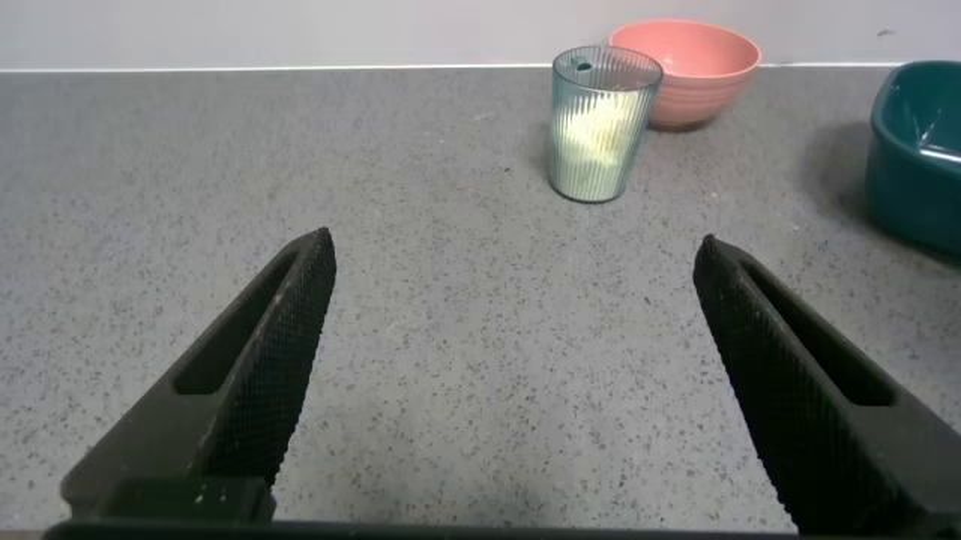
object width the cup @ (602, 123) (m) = 0.073
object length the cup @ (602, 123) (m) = 0.131
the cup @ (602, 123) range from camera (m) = 0.367
